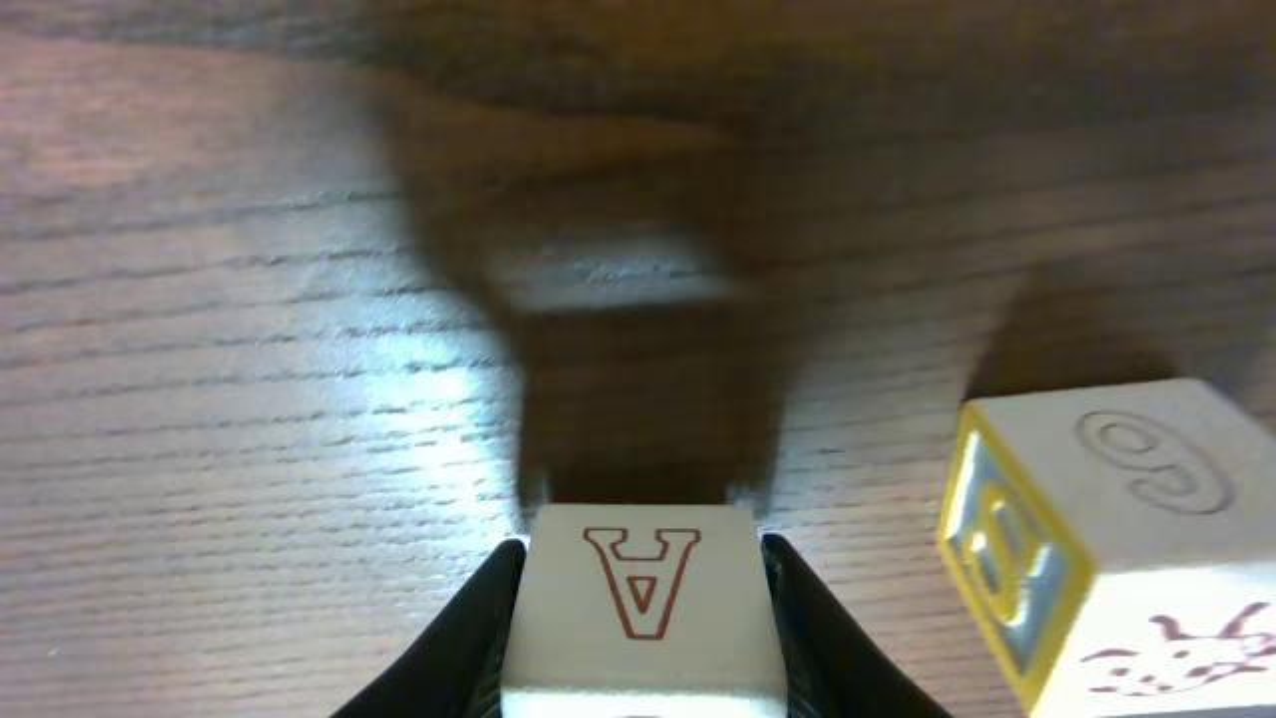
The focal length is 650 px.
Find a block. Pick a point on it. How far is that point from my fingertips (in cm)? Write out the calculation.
Where the fingertips would meet: pixel (630, 593), depth ≈ 9.5 cm
Block: pixel (644, 637), depth ≈ 7.5 cm
Forward = object depth − fingertip depth = 7.5 − 9.5 = -2.0 cm
Right of the fingertips ≈ 0.2 cm
Down from the fingertips ≈ -0.2 cm
Distance = √(forward² + right² + down²) = √((-2.0)² + 0.2² + (-0.2)²) = 2.0 cm
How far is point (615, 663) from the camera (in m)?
0.072
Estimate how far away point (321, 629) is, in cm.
11.5
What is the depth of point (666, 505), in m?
0.093
